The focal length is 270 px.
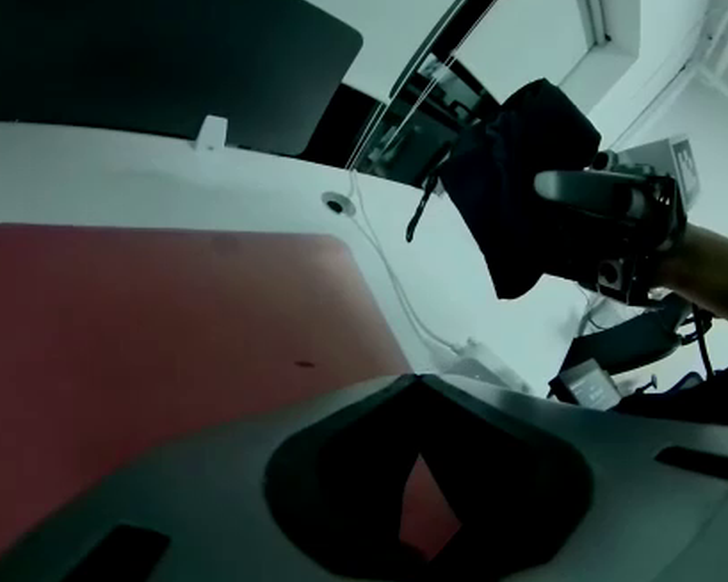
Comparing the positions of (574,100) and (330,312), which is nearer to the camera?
(330,312)

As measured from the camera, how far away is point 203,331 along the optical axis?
0.236 metres

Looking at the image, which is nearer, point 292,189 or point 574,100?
point 292,189

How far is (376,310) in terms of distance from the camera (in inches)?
14.08

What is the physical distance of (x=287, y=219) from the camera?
372 mm

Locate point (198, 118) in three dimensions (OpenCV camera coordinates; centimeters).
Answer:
(-24.6, -23.1, 31.5)

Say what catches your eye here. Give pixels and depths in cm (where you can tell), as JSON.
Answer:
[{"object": "cloth", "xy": [513, 193], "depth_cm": 15.2}, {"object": "dark partition", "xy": [97, 25]}]

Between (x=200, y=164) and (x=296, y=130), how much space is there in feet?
0.527

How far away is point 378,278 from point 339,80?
1.032 feet

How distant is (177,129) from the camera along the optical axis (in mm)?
314

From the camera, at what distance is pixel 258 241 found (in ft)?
1.067

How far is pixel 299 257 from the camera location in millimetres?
345

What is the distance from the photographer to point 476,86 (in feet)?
2.439

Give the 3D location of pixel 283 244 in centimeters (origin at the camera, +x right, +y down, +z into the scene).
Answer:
(-10.4, -5.8, 34.4)

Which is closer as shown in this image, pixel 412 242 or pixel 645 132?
pixel 412 242

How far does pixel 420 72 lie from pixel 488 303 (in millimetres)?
673

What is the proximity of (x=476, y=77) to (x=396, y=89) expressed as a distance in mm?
340

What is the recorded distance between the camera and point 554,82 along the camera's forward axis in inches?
30.42
